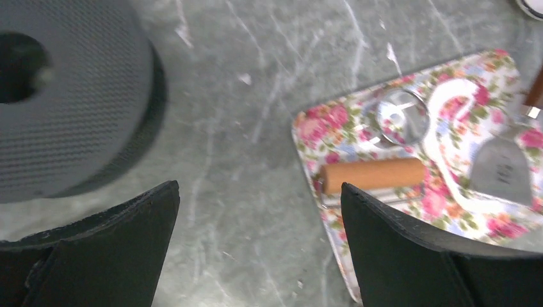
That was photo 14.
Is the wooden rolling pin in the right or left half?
Right.
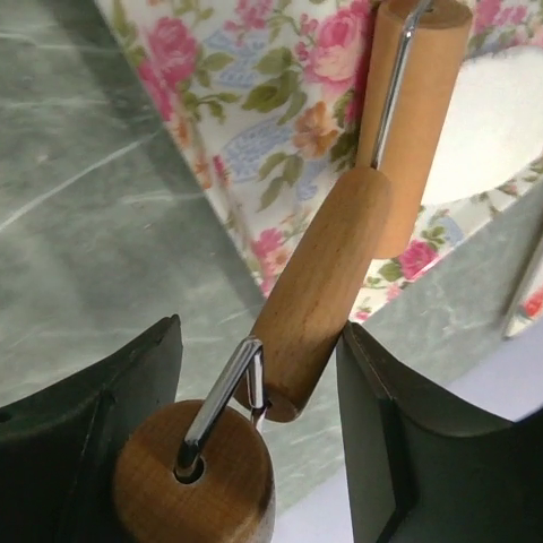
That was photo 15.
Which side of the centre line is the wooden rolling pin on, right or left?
Right.
